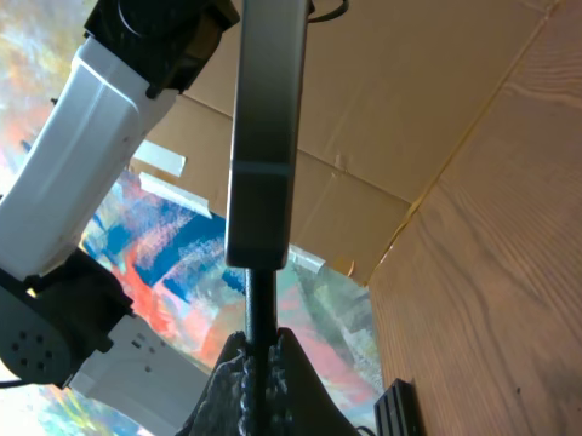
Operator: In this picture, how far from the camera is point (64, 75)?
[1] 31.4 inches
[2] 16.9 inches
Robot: [1]
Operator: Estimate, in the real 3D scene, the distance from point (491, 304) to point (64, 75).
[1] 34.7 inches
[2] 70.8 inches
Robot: [1]
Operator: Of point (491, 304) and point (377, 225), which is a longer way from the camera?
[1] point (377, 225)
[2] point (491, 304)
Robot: [1]
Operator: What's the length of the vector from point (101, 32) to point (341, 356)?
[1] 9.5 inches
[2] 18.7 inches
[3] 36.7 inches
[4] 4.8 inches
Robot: [3]
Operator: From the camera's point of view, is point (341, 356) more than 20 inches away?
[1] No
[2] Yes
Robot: [2]
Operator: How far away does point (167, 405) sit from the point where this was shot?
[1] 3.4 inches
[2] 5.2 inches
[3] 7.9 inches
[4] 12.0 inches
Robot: [4]
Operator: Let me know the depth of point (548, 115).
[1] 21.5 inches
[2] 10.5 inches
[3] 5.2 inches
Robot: [1]
